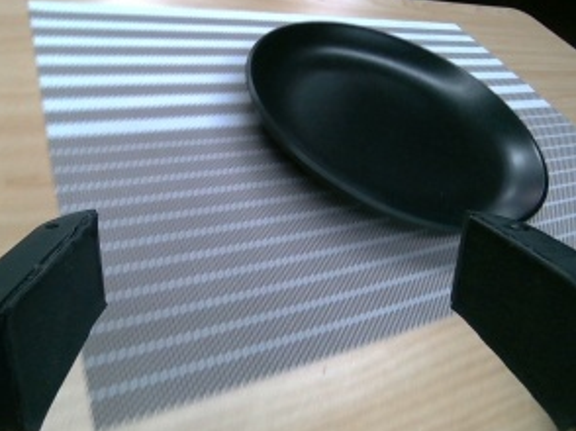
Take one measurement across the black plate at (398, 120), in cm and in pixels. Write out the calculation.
Actual span ≈ 20.8 cm
Edge pixels: (252, 48), (540, 204)
Span in pixels = √((540 − 252)² + (204 − 48)²) = 328 px
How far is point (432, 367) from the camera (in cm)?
20.0
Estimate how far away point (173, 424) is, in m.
0.16
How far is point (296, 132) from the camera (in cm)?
27.5
